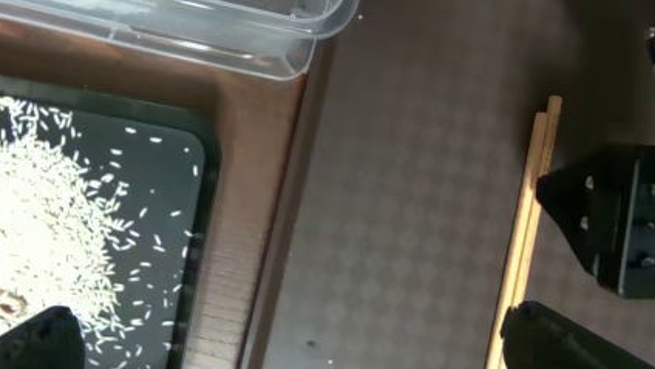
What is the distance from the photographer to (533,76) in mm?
345

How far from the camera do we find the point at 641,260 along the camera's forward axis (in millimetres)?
229

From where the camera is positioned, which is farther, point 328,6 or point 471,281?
point 471,281

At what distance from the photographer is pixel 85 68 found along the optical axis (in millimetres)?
288

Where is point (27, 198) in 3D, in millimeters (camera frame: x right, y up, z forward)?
(-177, -8, 283)

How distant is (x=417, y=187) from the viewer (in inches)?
13.02

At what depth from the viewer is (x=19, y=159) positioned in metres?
0.28

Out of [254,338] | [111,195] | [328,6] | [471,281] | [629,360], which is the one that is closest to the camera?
[629,360]

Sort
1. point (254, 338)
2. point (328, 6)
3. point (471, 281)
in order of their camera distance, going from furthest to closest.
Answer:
point (471, 281) > point (254, 338) > point (328, 6)

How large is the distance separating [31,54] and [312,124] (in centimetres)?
17.5

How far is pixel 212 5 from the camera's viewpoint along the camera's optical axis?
0.21 metres

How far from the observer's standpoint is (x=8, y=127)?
279mm

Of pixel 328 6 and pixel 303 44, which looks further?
pixel 303 44

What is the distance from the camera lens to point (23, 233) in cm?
28.3

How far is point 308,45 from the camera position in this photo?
0.30 m

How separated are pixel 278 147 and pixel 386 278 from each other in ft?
0.36

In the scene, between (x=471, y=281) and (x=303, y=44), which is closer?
(x=303, y=44)

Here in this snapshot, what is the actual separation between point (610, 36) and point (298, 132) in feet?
0.76

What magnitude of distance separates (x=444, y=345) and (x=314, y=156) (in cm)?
14.9

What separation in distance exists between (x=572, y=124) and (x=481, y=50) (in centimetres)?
8.2

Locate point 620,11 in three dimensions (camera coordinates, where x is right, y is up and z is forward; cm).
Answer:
(20.4, 12.2, 35.8)

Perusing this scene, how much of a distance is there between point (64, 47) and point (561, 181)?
0.30 m

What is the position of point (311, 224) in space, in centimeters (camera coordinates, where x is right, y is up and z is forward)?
(-1.1, -2.5, 31.8)
